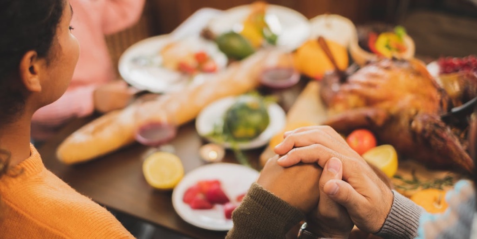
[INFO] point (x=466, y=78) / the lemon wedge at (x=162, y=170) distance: 0.57 m
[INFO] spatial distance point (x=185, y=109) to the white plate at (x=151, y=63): 0.21 m
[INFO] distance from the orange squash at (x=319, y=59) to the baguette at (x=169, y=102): 0.34 m
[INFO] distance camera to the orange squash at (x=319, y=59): 1.35 m
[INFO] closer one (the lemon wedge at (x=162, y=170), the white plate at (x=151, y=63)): The lemon wedge
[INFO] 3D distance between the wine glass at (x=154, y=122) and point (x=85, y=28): 0.34 m
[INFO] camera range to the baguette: 1.27 m
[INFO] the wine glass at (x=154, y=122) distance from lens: 1.23 m
